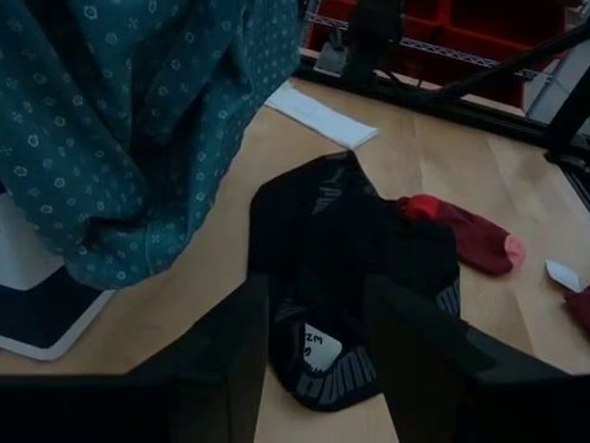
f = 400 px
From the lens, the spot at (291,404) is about 10.4 inches away.
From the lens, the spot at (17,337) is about 9.3 inches away.
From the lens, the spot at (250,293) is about 3.6 inches away.
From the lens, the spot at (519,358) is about 2.5 inches away.
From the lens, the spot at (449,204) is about 18.2 inches away.
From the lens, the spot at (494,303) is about 15.1 inches away.
